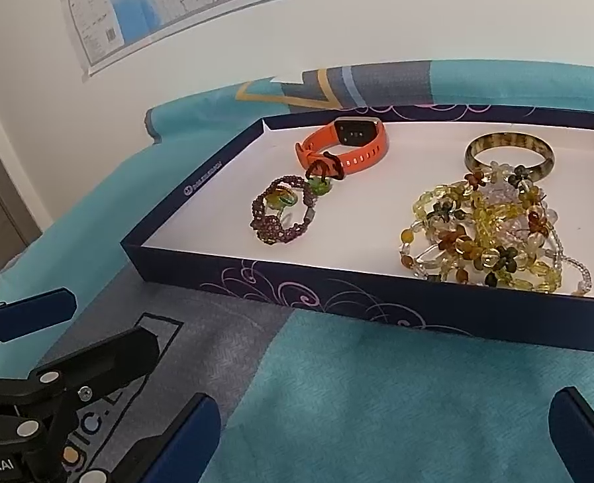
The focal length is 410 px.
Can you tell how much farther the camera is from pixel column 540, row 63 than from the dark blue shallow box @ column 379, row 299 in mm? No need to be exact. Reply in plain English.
The range offset of pixel column 540, row 63 beyond the dark blue shallow box @ column 379, row 299 is 119 millimeters.
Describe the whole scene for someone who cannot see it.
A shallow dark blue box with a white inside sits on teal and grey fabric, holding an orange watch-like band, a mottled bangle and beaded jewellery. Dark gripper parts show at the lower edges of the view, and a pale wall with part of a poster is behind.
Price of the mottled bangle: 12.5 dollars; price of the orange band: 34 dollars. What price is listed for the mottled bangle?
The mottled bangle is listed at 12.5 dollars.
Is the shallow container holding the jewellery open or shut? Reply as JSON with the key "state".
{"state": "open"}
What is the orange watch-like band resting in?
The orange band is resting in a shallow box with a white inside.
